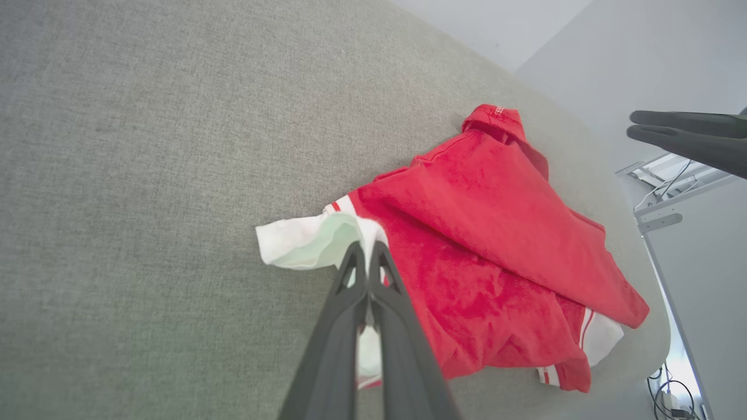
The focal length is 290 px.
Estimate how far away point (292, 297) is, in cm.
16.9
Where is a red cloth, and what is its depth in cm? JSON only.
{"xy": [506, 267], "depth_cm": 23.0}
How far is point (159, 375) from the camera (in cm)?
13.5
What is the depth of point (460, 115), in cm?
28.7
